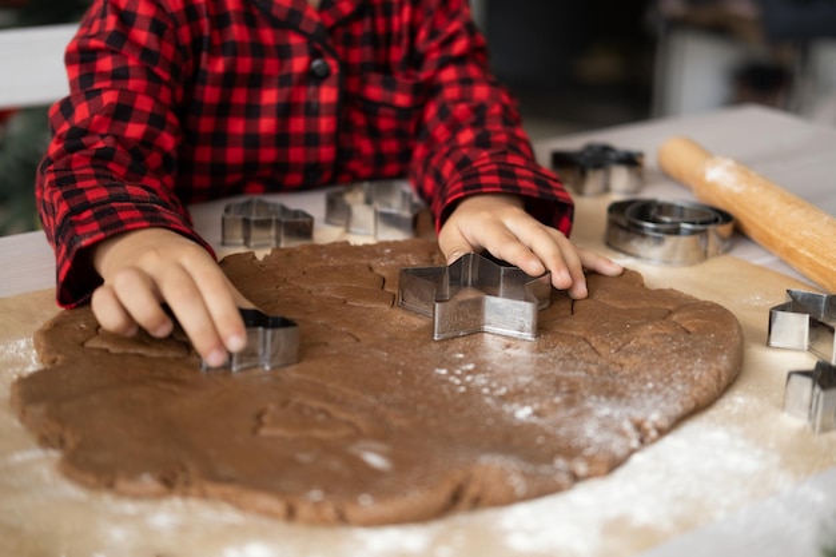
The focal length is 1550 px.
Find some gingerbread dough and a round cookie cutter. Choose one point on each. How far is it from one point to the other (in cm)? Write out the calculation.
Gingerbread dough: pixel (381, 396), depth: about 71.7 cm
Round cookie cutter: pixel (669, 230), depth: about 91.3 cm
Difference across the image: about 18.5 cm
Depth difference = 91.3 - 71.7 = 19.6 cm
Total distance = sqrt(difference across the image^2 + depth difference^2) = sqrt(18.5^2 + 19.6^2) = 27.0 cm
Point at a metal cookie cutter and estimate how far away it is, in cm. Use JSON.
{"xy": [476, 297], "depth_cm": 78.3}
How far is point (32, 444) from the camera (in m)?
0.691
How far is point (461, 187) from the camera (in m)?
0.920
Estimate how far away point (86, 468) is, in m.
0.665
